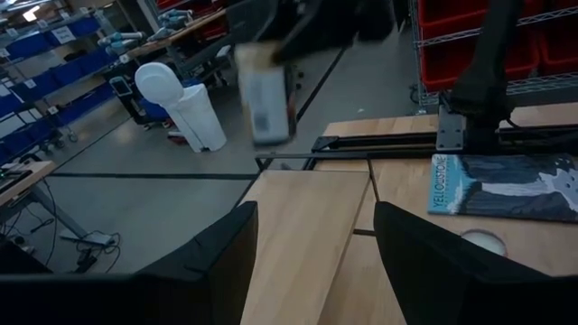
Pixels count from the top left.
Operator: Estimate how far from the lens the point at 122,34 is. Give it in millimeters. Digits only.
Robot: 3440
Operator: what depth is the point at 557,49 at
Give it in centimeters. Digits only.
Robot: 153.8
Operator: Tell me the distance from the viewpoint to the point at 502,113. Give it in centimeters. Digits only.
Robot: 53.7
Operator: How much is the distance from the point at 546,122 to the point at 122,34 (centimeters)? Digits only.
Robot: 407.9
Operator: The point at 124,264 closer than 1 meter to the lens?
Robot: Nope.
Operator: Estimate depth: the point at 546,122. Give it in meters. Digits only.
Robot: 0.600
